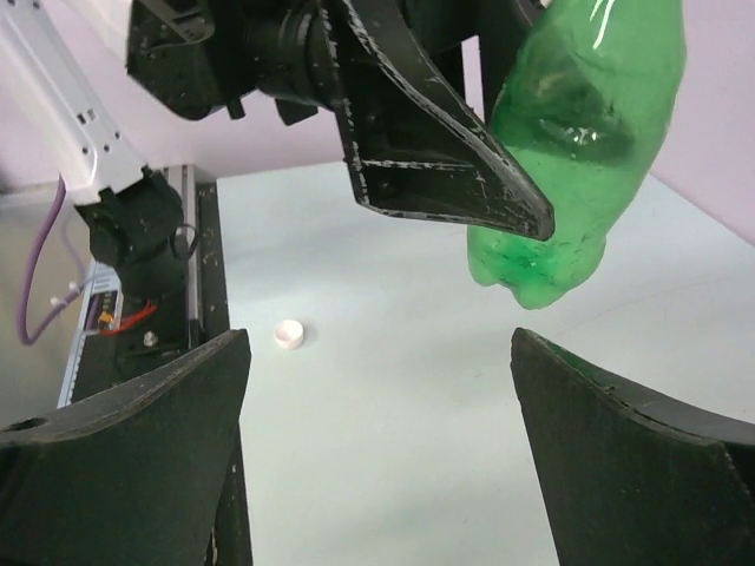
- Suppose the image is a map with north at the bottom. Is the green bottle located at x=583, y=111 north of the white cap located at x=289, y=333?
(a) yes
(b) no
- b
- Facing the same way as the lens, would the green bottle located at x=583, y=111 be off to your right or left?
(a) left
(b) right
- b
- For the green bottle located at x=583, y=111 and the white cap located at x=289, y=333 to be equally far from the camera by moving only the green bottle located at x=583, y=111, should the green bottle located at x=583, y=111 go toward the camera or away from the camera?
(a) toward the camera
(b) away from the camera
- b
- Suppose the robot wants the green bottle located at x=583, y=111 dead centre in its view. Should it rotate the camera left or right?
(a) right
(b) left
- a
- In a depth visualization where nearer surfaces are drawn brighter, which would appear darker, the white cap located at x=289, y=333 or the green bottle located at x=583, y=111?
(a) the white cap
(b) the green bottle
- a
